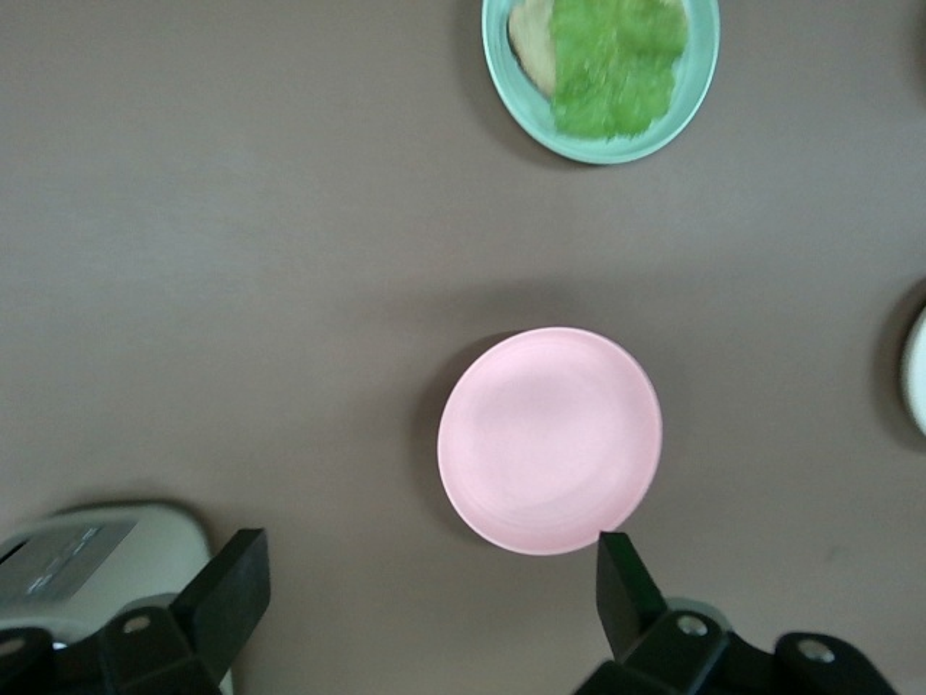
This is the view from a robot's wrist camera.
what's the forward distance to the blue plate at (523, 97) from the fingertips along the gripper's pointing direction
0.306 m.
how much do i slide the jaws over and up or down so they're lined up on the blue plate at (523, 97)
0.054 m to the right, then 0.241 m up.
